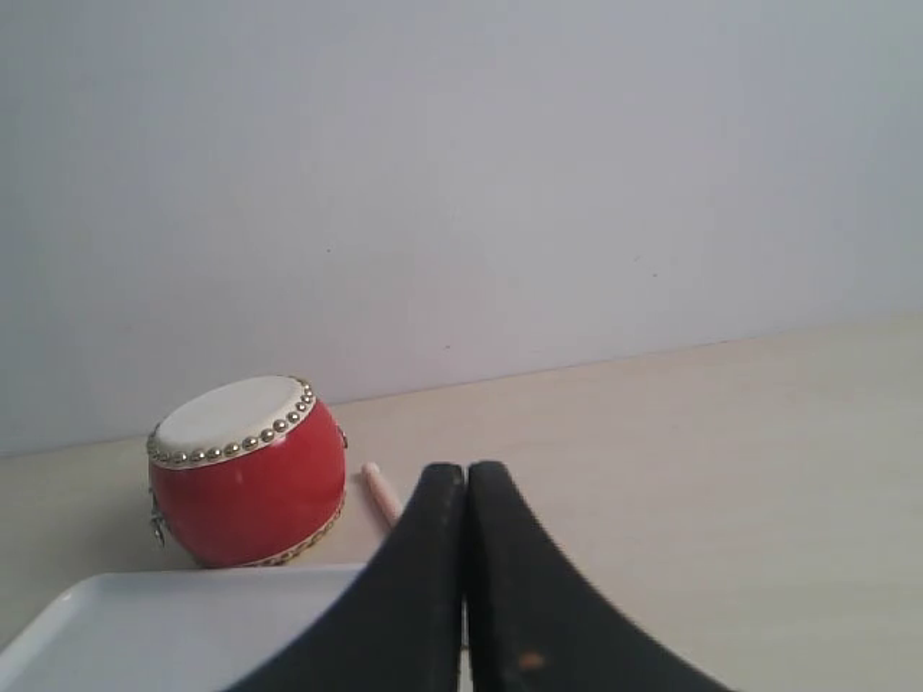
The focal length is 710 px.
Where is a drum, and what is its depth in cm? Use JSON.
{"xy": [247, 470], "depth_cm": 49.4}
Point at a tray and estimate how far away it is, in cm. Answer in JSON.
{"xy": [160, 626], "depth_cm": 47.8}
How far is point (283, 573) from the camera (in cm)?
50.0
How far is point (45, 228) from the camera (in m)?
0.678
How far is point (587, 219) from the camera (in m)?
0.642
